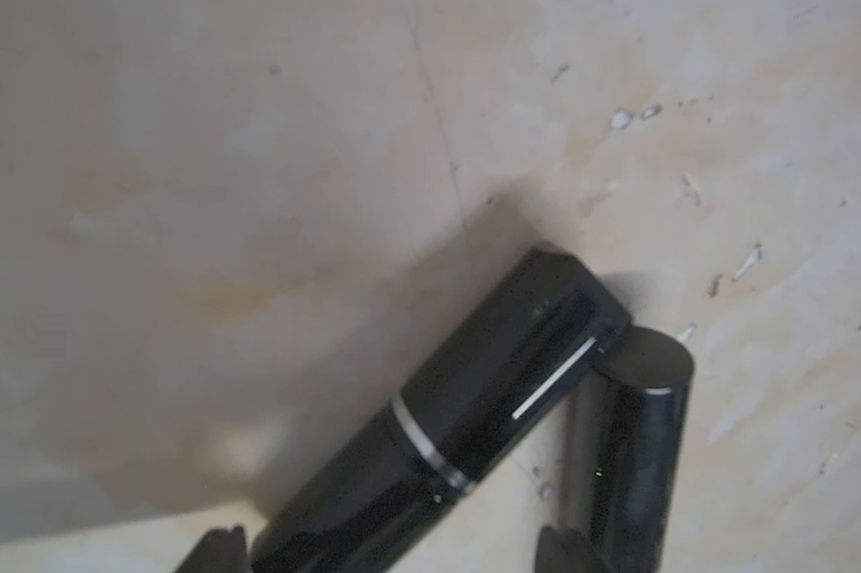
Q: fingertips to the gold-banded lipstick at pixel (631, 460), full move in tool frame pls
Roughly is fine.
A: right: 48 millimeters; up: 4 millimeters; forward: 13 millimeters
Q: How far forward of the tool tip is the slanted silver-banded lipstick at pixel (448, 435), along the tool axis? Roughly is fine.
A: 6 millimeters
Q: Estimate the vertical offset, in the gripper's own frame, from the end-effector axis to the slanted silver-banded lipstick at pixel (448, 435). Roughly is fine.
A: up: 18 millimeters
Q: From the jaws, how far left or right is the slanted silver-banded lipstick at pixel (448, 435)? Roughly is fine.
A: right: 12 millimeters
